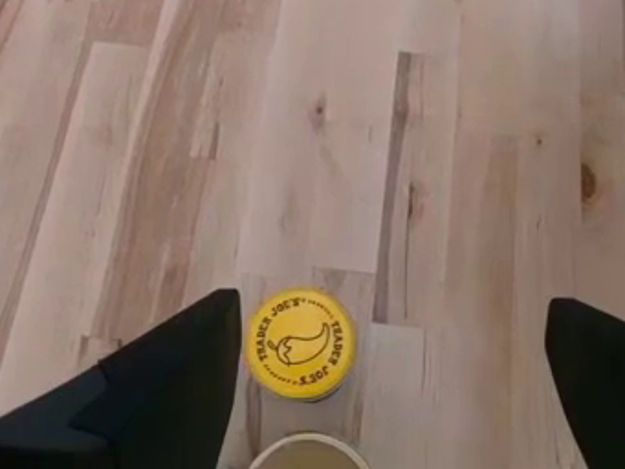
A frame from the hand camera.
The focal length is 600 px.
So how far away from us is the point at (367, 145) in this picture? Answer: Roughly 40.6 cm.
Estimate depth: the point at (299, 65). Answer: Roughly 42.6 cm.
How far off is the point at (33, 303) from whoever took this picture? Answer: Roughly 38.4 cm.
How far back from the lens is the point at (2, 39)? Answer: Roughly 44.2 cm.
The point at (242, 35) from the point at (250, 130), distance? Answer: Roughly 7.8 cm.
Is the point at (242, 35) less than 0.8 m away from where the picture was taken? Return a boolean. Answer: True
